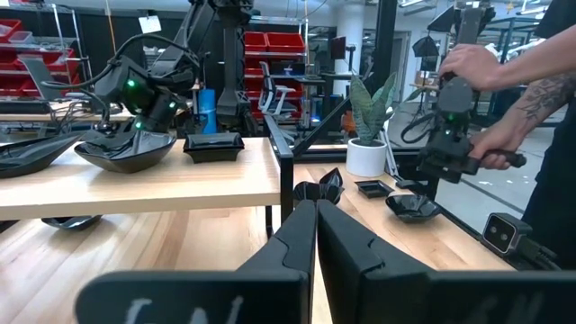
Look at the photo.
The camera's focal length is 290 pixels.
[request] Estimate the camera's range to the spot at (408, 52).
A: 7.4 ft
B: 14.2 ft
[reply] B
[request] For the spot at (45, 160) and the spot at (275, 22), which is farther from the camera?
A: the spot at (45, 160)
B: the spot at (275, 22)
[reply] B
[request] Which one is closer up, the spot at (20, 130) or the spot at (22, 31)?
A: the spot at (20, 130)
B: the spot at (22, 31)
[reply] A
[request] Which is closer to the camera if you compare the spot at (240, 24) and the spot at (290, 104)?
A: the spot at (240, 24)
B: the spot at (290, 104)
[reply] A
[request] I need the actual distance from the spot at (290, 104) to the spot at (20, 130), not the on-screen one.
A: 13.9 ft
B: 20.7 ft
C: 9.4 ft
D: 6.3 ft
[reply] C
